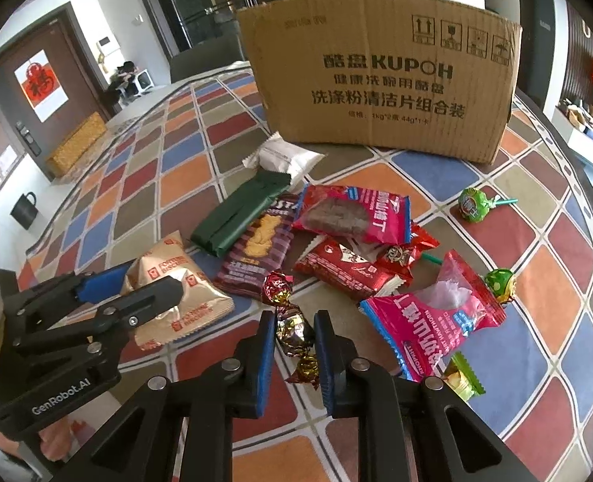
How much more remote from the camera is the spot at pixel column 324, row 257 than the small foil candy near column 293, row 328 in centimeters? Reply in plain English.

In this image, the spot at pixel column 324, row 257 is behind the small foil candy near column 293, row 328 by roughly 3.6 cm.

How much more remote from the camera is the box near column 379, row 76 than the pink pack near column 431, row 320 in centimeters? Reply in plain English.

In this image, the box near column 379, row 76 is behind the pink pack near column 431, row 320 by roughly 5.6 cm.

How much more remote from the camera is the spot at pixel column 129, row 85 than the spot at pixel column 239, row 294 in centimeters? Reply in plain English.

In this image, the spot at pixel column 129, row 85 is behind the spot at pixel column 239, row 294 by roughly 123.5 cm.

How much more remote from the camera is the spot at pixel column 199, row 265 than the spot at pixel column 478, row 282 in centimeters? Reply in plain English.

In this image, the spot at pixel column 199, row 265 is behind the spot at pixel column 478, row 282 by roughly 7.0 cm.

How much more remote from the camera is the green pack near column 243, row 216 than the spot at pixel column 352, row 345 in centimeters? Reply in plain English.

In this image, the green pack near column 243, row 216 is behind the spot at pixel column 352, row 345 by roughly 8.9 cm.

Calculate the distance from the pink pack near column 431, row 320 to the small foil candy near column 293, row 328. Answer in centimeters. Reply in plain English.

The 3D distance between the pink pack near column 431, row 320 and the small foil candy near column 293, row 328 comes to 6.4 cm.

